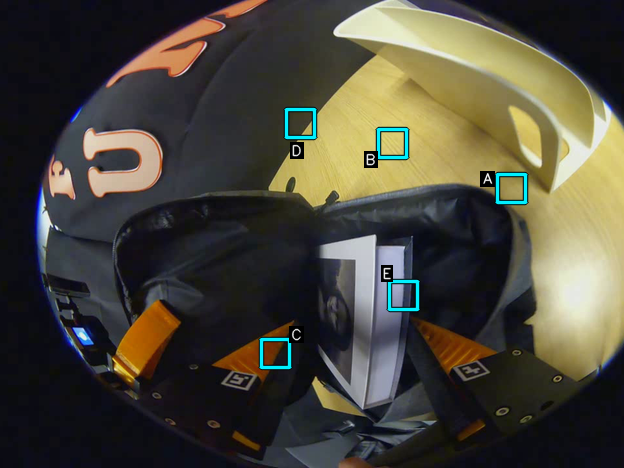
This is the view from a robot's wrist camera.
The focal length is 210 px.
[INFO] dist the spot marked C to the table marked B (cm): 31.3
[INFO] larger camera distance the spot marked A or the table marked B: table marked B
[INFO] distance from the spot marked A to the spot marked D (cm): 52.5
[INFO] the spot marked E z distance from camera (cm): 10.9
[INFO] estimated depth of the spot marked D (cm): 50.0
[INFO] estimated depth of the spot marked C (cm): 10.1
